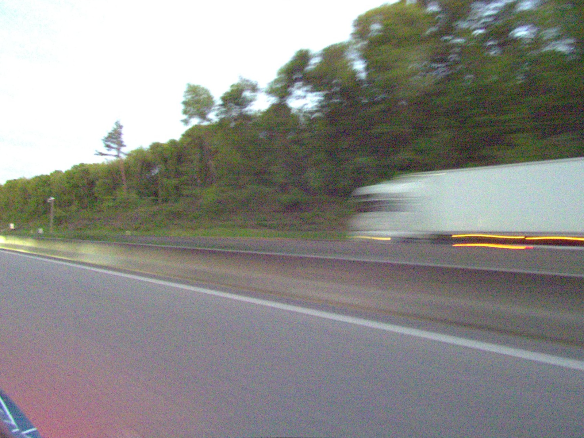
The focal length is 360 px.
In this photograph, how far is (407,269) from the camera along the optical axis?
5818mm

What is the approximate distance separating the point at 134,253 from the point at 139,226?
55.2 meters

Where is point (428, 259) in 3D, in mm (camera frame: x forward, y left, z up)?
(7645, -2854, -826)

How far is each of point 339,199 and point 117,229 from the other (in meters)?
47.7

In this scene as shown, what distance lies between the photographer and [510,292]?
486 cm

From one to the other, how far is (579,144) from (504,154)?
7120mm

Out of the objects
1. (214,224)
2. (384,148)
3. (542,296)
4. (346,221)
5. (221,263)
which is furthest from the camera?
(214,224)

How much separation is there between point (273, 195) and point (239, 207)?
9647 millimetres

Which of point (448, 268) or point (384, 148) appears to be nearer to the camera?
point (448, 268)

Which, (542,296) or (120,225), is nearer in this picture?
(542,296)

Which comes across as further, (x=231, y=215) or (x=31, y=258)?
(x=231, y=215)

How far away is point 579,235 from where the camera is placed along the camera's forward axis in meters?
13.4

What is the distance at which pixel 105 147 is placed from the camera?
7863 centimetres

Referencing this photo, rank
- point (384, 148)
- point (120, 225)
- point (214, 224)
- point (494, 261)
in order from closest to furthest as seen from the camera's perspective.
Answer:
point (494, 261) → point (384, 148) → point (214, 224) → point (120, 225)

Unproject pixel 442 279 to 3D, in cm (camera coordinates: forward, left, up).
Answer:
(550, -226, -88)

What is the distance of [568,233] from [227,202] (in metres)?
41.7

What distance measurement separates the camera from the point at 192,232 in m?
49.1

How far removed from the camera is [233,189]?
198 feet

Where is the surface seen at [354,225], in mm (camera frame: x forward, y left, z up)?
(34103, -5841, -601)

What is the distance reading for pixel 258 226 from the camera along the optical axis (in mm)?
42266

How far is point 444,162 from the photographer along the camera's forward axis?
3241cm

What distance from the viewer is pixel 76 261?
14.7m

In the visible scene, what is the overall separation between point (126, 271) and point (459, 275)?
33.0 feet
